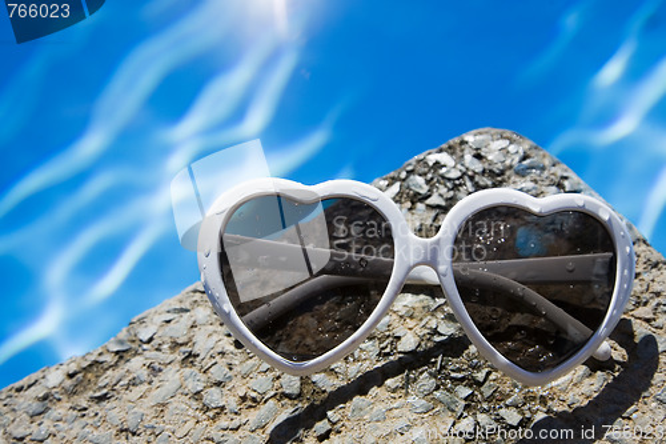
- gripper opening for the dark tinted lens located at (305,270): 57 millimeters
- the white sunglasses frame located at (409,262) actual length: 145 millimeters
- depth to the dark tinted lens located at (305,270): 278 millimeters
